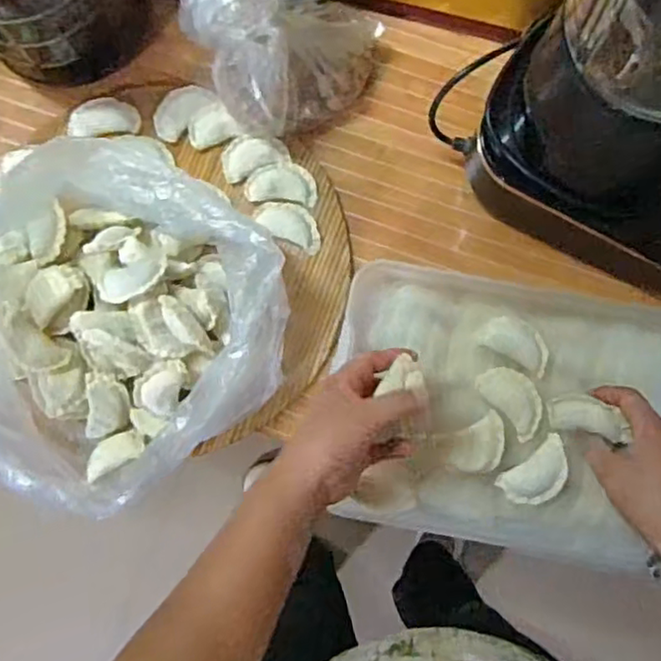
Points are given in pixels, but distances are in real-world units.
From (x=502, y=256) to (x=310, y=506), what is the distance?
31.1 centimetres

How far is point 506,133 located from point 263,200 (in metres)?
0.234

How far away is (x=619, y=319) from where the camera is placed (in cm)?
58.0

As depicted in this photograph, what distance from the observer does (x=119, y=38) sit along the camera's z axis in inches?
25.73

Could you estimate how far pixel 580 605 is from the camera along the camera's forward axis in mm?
1234

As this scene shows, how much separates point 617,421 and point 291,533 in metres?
0.277

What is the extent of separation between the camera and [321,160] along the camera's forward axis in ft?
2.112

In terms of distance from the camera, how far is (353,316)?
1.936 ft

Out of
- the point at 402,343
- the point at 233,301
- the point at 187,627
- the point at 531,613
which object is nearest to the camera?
the point at 187,627

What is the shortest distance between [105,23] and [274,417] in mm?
411

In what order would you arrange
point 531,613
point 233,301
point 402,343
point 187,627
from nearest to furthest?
1. point 187,627
2. point 233,301
3. point 402,343
4. point 531,613

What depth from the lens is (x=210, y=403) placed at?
0.539m

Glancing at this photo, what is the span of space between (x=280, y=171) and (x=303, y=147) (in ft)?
0.128

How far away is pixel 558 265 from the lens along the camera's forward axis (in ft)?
1.964

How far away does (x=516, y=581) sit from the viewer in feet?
4.159

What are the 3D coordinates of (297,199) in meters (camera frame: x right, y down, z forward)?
(-0.030, -0.127, 0.627)

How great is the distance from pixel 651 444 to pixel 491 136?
0.928ft

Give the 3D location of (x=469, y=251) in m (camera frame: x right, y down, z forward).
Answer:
(0.136, -0.078, 0.625)

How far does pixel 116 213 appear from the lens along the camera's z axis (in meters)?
0.601

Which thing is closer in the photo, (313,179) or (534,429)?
(534,429)

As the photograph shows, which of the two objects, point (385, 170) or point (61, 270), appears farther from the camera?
point (385, 170)

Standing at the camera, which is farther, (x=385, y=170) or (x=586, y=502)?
(x=385, y=170)

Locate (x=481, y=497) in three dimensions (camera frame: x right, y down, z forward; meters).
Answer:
(0.137, 0.148, 0.586)
